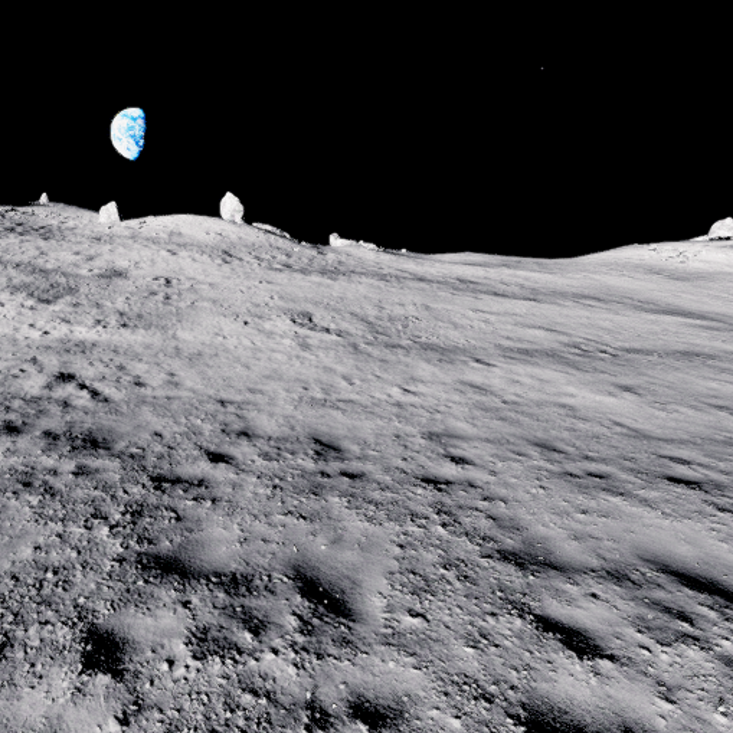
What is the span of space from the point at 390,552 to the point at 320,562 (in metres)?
0.84

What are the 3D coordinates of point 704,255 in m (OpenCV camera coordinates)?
(38.85, -12.52, 54.07)

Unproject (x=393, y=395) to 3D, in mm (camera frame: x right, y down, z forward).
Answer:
(704, 778, 11842)

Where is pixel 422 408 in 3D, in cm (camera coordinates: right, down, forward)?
(134, 103, 1092)

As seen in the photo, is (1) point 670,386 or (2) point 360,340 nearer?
(1) point 670,386

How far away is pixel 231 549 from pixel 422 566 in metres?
2.20

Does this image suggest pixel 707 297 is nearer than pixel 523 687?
No

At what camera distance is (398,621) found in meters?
4.14

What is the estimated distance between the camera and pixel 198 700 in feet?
10.7

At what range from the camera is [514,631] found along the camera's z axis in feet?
13.4

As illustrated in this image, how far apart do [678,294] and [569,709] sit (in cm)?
4283

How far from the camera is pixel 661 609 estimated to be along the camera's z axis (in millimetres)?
4430

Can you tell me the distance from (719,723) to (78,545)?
6.25m

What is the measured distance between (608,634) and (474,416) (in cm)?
647

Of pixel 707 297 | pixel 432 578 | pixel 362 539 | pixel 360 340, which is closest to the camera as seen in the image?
pixel 432 578

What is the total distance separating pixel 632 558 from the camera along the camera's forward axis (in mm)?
5282

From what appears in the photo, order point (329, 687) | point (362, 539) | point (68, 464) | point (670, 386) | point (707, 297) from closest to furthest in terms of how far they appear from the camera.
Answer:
point (329, 687) → point (362, 539) → point (68, 464) → point (670, 386) → point (707, 297)

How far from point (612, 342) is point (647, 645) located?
1768cm

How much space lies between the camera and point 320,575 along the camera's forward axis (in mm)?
4769

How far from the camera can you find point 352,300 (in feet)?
81.0

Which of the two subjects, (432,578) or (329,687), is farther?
(432,578)

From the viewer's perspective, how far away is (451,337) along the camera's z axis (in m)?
18.7

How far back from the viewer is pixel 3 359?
13340 mm
